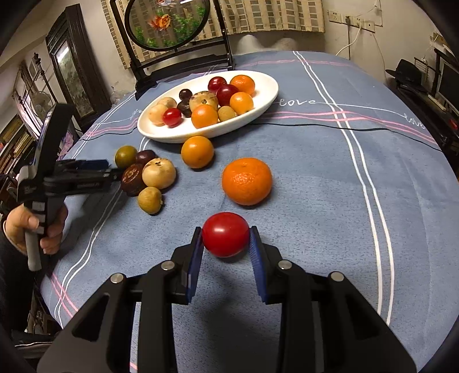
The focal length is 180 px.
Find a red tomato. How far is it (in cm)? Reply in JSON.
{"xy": [225, 231], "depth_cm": 10.6}
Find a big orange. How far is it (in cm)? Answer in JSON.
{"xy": [247, 178], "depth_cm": 14.1}
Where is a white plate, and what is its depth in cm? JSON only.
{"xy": [266, 88], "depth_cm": 27.0}
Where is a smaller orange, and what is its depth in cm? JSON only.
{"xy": [241, 102], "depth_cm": 22.9}
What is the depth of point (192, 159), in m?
0.189
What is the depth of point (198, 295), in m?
0.117
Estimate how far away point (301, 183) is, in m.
0.161
